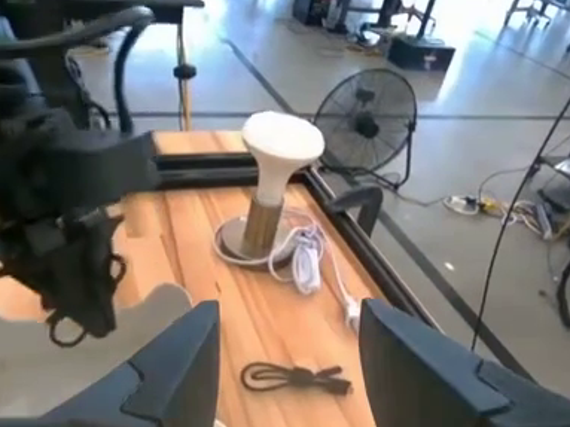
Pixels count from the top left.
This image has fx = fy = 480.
distance from camera to point x=411, y=37? Use m. Reply in plain English. The range from the camera to point x=411, y=37 is 4.57 m.
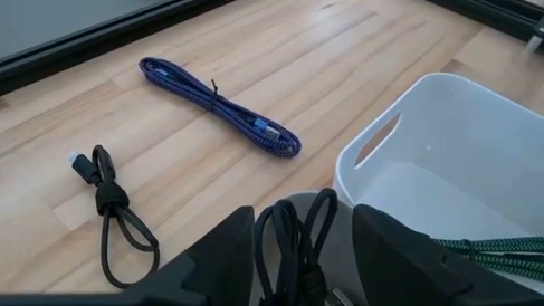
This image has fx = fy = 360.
distance from camera to point x=475, y=87? Use m. Reply in plain English. The range from the camera to point x=475, y=87 is 0.23 m.
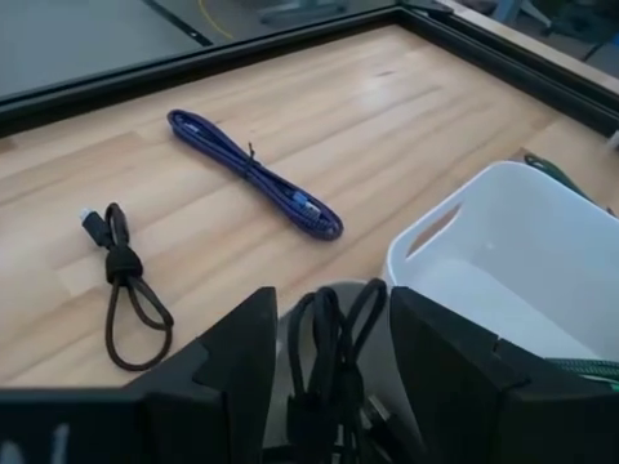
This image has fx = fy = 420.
distance from camera to point x=480, y=288? Use m. Reply in plain English. The range from the camera to point x=480, y=288 is 0.28 m.
